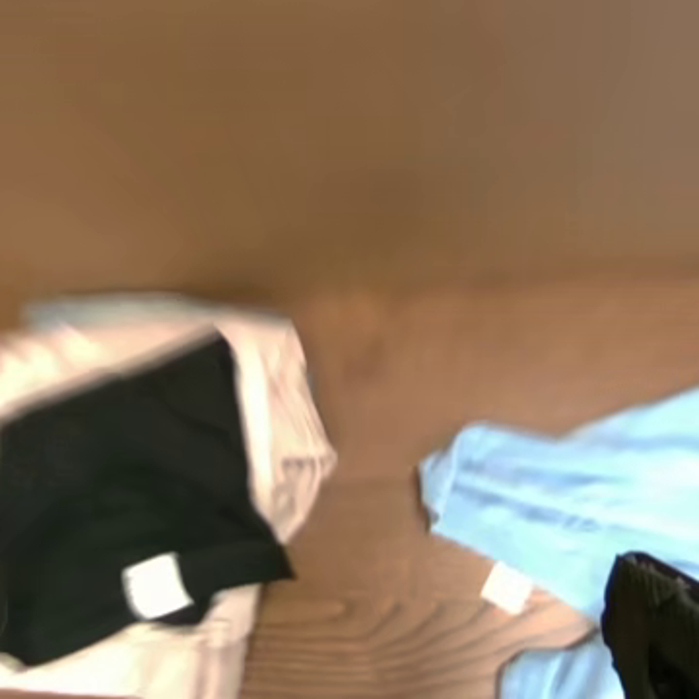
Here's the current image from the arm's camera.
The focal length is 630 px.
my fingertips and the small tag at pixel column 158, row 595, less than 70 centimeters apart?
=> Yes.
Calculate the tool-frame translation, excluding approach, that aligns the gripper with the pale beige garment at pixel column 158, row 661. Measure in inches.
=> Left by 4 inches, down by 11 inches.
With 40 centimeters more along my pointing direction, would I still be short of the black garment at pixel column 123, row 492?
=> No.
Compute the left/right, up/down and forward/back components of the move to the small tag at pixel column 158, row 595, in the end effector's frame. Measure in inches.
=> Left by 4 inches, down by 9 inches, forward by 8 inches.
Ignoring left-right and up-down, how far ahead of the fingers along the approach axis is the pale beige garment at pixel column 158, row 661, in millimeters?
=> 195 millimeters.
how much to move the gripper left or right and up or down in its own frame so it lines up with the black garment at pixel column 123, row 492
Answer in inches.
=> Left by 5 inches, down by 7 inches.
